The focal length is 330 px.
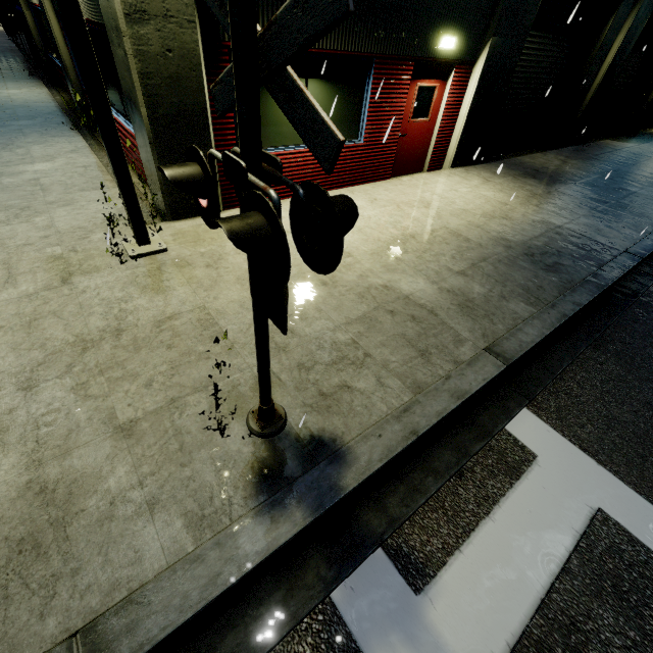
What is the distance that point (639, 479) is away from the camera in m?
3.24

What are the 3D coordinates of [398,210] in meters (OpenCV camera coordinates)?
(1.55, -2.49, 7.02)

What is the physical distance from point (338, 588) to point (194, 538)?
3.64 feet

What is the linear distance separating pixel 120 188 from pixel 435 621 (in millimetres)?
5622

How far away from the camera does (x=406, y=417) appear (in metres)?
3.18

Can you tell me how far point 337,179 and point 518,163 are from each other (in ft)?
23.6

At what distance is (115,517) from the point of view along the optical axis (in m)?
2.37

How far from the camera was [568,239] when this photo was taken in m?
6.71

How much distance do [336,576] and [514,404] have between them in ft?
8.59

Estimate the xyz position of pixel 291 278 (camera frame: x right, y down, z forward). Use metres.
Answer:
(-0.52, -0.71, 4.80)

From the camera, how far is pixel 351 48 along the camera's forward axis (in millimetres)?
6090

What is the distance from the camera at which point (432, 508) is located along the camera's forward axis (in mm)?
2863

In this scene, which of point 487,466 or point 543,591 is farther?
point 487,466

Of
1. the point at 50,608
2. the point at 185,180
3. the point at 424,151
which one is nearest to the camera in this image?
the point at 185,180

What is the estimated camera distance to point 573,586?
2535mm

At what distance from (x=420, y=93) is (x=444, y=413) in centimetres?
801

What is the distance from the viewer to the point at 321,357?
3.70 meters

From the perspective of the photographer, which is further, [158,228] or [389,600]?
[158,228]

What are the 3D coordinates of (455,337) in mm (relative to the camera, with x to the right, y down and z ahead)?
(1645, 137, 4160)

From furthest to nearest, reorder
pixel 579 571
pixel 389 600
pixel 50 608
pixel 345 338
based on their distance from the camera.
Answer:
pixel 345 338 > pixel 579 571 > pixel 389 600 > pixel 50 608

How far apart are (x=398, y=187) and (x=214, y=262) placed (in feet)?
17.5

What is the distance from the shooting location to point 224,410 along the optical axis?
3092 millimetres

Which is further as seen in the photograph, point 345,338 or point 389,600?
point 345,338
